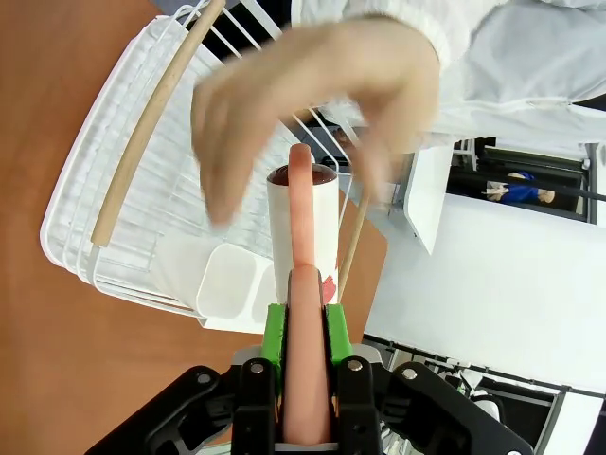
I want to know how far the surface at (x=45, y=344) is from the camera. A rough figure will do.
About 12 inches
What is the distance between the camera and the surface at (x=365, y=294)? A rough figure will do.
About 40 inches
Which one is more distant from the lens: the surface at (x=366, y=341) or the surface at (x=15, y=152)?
The surface at (x=366, y=341)
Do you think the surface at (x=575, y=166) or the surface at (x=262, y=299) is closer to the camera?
The surface at (x=262, y=299)
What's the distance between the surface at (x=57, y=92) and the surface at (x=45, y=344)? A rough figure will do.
About 11 inches
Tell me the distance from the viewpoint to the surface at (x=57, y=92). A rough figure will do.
About 11 inches
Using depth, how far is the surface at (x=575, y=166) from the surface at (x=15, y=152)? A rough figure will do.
About 211 inches
